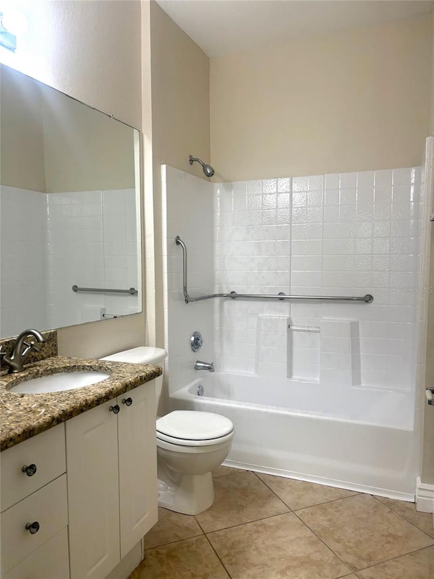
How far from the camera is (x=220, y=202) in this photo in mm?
3178

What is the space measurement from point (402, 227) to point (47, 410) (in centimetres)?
236

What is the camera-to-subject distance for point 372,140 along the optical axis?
2734 mm

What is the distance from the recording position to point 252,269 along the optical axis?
311cm

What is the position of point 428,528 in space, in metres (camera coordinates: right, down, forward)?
(0.97, 1.10, 1.94)

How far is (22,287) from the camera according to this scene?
1675mm

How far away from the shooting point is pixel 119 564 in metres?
1.61

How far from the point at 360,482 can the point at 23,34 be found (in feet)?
8.52

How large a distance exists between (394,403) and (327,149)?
5.63 ft

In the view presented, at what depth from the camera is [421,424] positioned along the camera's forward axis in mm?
2107

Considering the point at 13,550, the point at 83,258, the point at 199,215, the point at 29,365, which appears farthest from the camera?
the point at 199,215

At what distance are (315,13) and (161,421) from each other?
2.51m

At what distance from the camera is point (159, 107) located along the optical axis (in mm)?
2449

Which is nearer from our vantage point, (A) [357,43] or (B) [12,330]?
(B) [12,330]

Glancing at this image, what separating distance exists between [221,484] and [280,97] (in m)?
2.54

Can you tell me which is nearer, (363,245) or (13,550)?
(13,550)

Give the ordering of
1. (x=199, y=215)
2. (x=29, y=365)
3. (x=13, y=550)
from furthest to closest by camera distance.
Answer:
1. (x=199, y=215)
2. (x=29, y=365)
3. (x=13, y=550)

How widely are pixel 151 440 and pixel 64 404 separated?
0.54 m

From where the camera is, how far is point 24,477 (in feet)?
3.50

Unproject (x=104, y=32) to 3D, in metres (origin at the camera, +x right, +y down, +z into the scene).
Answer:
(-0.55, -1.27, 2.08)

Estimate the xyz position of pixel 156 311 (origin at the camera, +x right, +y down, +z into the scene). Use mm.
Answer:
(-354, 132, 2484)

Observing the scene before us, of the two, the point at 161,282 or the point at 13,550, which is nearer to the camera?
the point at 13,550

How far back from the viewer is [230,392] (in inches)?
122
